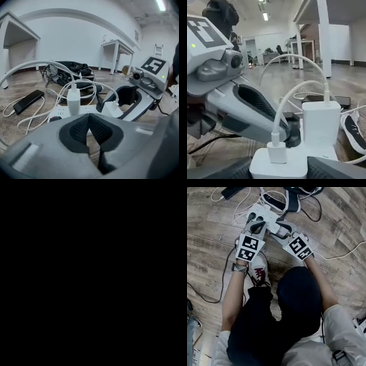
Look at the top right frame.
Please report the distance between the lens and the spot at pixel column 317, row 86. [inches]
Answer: 24.1 in
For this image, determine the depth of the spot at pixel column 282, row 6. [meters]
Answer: 5.060 m
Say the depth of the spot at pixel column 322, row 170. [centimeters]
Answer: 6.3 cm
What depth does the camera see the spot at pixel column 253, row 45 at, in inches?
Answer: 221.1 in
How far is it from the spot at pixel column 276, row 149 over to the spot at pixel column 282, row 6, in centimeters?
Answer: 653.0 cm
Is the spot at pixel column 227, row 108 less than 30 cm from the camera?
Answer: yes
